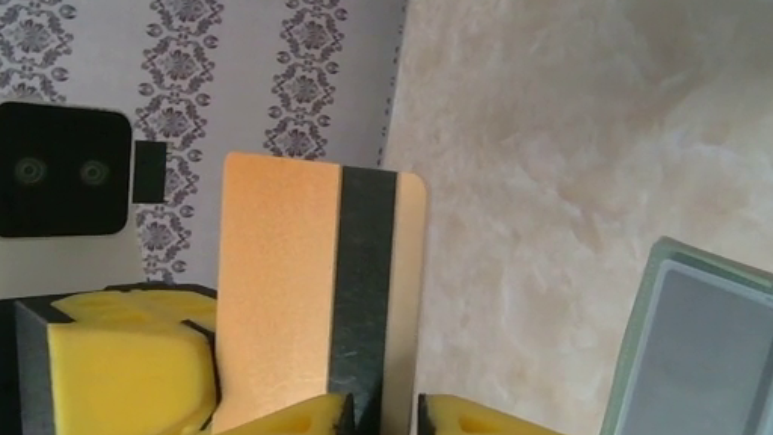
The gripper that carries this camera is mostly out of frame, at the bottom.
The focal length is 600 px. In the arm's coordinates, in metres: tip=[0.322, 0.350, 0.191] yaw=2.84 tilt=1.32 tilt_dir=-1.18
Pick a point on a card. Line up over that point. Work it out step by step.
Card: pixel (323, 283)
Where the gripper would land: (387, 422)
Error right in the picture: about -0.003 m
Error up in the picture: about 0.023 m
Picture right, in the arm's axes = (cos(yaw), sin(yaw)) = (cos(2.84), sin(2.84)) = (-0.955, 0.297)
Picture up, in the arm's axes = (-sin(yaw), cos(yaw)) = (-0.297, -0.955)
Move = error right * picture right + error up * picture up = -0.003 * (-0.955, 0.297) + 0.023 * (-0.297, -0.955) = (-0.004, -0.023) m
Goal = tip + move = (0.322, 0.350) + (-0.004, -0.023) = (0.318, 0.327) m
Length of the move = sqrt((-0.004)^2 + (-0.023)^2) = 0.023 m
Lined up before moving (within 0.02 m)? 0.023 >= 0.02, so no
